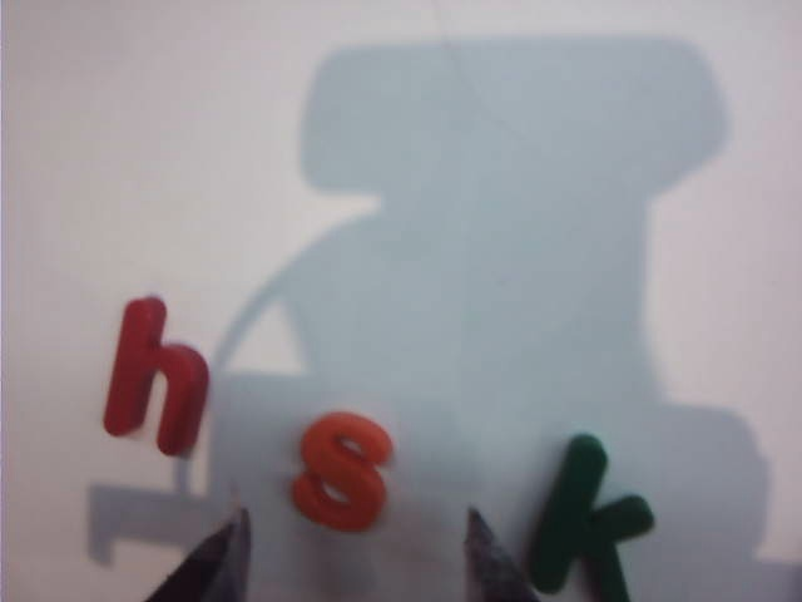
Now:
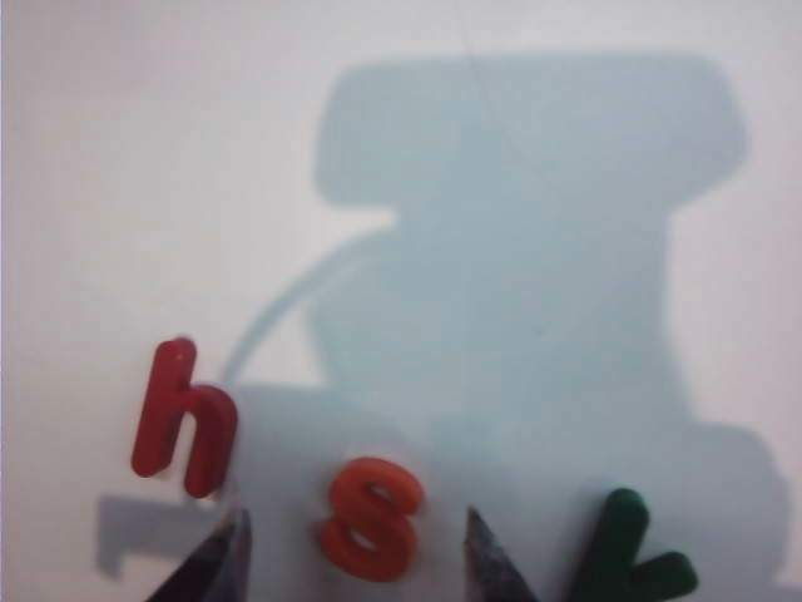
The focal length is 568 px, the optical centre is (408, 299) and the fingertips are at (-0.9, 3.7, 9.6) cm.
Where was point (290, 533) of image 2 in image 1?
[263, 493]
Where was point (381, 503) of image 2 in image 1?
[352, 456]
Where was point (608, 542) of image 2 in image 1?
[568, 486]
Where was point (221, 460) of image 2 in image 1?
[193, 420]
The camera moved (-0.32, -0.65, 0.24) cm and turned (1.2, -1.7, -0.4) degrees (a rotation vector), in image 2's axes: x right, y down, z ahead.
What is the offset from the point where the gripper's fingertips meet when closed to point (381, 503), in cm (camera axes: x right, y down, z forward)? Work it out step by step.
Same point in image 1: (352, 456)
Lens distortion: small
With the camera's turn undone = (352, 456) rotated by (-1.2, 1.7, 0.4) degrees = (368, 468)
Parallax in y = 468 − 503 = -35 px
Pixels from centre = 468 − 299 = 169 px
Depth = (focal length × move down − pixels from centre × move ahead) / parallax = (568 × (-0.65) − 169 × 0.24) / (-35) = (-369.2 − 40.56) / (-35) = -409.76 / (-35) = 11.7 cm
Right of the camera = (x − centre x) × depth / focal length = (381 − 408) × 11.7 / 568 = -0.6 cm
Down from the camera = (y − centre y) × depth / focal length = (503 − 299) × 11.7 / 568 = 4.2 cm
Offset = (right, down, depth) − fingertips = (-0.6, 4.2, 11.7) − (-0.9, 3.7, 9.6) = (0.3, 0.5, 2.1) cm
Between the fingers? no
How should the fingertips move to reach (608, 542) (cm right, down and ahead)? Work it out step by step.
Same point in image 1: (568, 486)
Lens distortion: small
With the camera's turn undone = (568, 486) rotated by (-1.2, 1.7, 0.4) degrees = (586, 502)
Parallax in y = 502 − 542 = -40 px
Pixels from centre = 502 − 299 = 203 px
Depth = (focal length × move down − pixels from centre × move ahead) / parallax = (568 × (-0.65) − 203 × 0.24) / (-40) = (-369.2 − 48.72) / (-40) = -417.92 / (-40) = 10.4 cm
Right of the camera = (x − centre x) × depth / focal length = (608 − 408) × 10.4 / 568 = 3.7 cm
Down from the camera = (y − centre y) × depth / focal length = (542 − 299) × 10.4 / 568 = 4.4 cm
Offset = (right, down, depth) − fingertips = (3.7, 4.4, 10.4) − (-0.9, 3.7, 9.6) = (4.6, 0.7, 0.8) cm
Between the fingers? maybe
